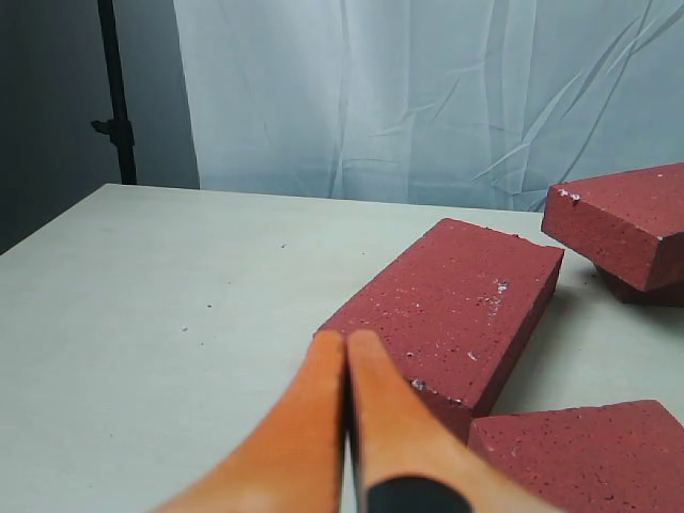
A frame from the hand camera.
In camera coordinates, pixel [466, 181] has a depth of 74.6 cm.
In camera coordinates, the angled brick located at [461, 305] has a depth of 40.6 cm.
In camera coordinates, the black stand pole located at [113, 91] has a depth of 73.9 cm.
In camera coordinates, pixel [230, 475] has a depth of 6.6 cm.
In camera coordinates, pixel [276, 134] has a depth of 74.5 cm.
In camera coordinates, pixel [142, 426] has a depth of 35.9 cm.
